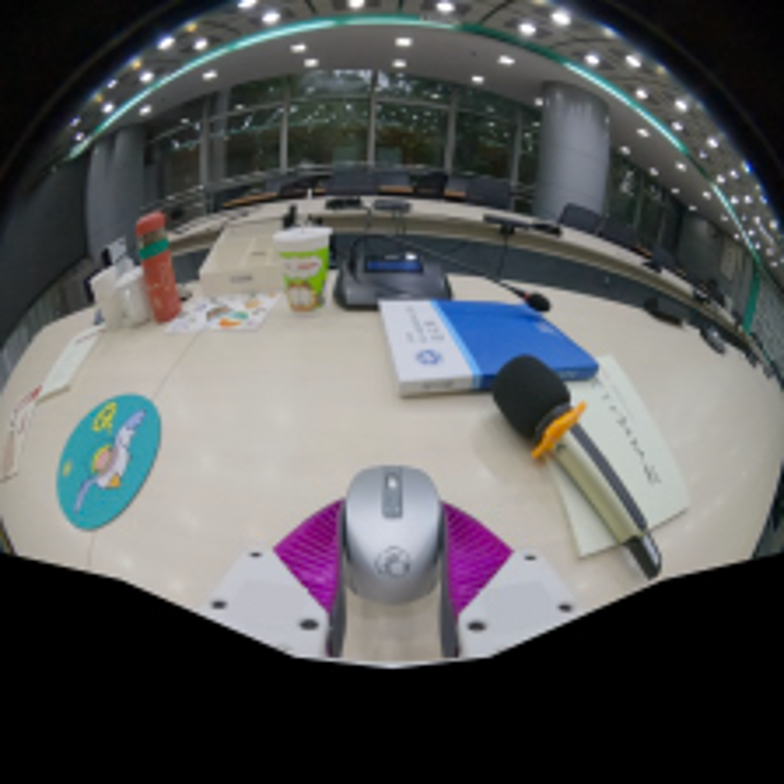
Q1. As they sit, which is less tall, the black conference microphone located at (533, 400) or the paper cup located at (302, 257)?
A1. The black conference microphone

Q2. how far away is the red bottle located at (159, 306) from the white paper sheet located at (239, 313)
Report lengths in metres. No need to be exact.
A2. 0.18m

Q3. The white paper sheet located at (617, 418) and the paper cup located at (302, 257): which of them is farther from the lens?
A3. The paper cup

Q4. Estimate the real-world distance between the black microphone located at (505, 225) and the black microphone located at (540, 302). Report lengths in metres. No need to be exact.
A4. 1.24m

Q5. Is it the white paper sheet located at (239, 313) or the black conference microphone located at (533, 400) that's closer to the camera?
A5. The black conference microphone

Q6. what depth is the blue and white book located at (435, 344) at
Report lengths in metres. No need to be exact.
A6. 0.38m

